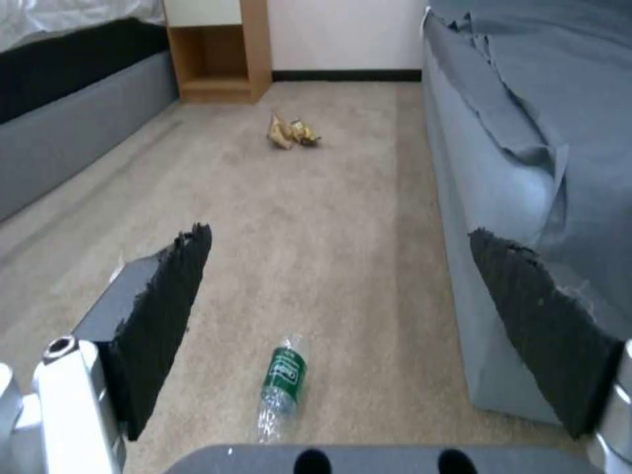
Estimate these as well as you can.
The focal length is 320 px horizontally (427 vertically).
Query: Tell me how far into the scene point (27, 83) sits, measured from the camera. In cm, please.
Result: Somewhere near 101.5 centimetres.
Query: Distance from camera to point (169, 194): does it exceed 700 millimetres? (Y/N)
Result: Y
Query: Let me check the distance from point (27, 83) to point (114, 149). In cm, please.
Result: My estimate is 31.5 centimetres.
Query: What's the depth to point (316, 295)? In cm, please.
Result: Maybe 69.3 centimetres.
